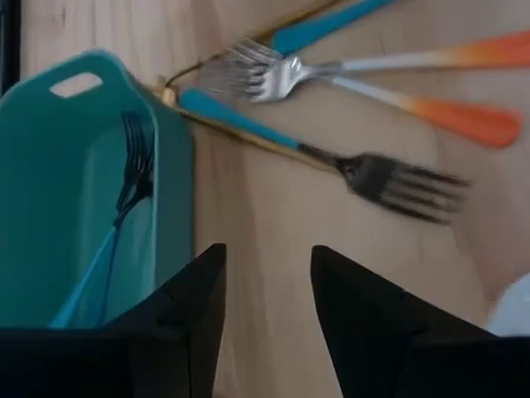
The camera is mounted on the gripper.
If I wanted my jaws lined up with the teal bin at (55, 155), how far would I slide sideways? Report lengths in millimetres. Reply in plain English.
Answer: The TCP must translate sideways to align with the teal bin at (55, 155), by 165 millimetres left.
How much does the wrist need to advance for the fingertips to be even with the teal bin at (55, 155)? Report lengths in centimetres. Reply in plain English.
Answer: In the gripper's forward direction, the gap from the tips to the teal bin at (55, 155) measures 19.2 centimetres.
